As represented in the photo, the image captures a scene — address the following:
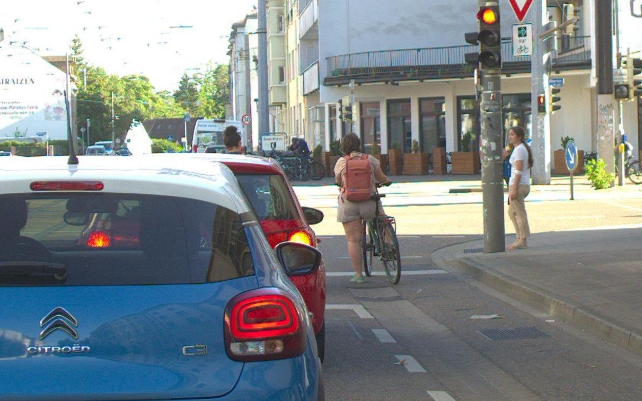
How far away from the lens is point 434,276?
20.9 metres

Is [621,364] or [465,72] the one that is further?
[465,72]

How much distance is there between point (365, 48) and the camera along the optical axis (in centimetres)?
7406

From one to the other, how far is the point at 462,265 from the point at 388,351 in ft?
29.9

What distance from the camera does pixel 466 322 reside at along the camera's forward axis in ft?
52.4

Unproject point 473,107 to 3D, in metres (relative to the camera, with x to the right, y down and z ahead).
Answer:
(5.91, -3.59, 70.40)

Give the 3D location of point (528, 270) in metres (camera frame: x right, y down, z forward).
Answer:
(2.23, 0.75, 19.52)

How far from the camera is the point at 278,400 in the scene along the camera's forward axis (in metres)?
5.69

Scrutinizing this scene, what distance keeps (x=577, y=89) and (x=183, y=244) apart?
62462 mm

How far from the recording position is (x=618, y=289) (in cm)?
1688

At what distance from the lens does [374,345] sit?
46.6 ft

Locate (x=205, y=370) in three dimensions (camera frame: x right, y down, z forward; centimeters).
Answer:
(-36, 52, 566)

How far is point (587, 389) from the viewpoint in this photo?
11.3m

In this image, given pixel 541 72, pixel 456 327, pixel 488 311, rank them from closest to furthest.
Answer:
pixel 456 327, pixel 488 311, pixel 541 72

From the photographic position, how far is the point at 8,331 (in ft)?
18.5

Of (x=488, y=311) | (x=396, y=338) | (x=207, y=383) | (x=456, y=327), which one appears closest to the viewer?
(x=207, y=383)

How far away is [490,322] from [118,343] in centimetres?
1032

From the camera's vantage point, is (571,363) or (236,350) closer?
(236,350)

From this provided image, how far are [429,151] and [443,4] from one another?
8.71 m

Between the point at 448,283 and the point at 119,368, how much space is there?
48.1ft

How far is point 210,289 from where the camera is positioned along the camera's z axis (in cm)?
578

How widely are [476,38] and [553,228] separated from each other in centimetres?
4468

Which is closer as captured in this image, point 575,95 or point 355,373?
point 355,373
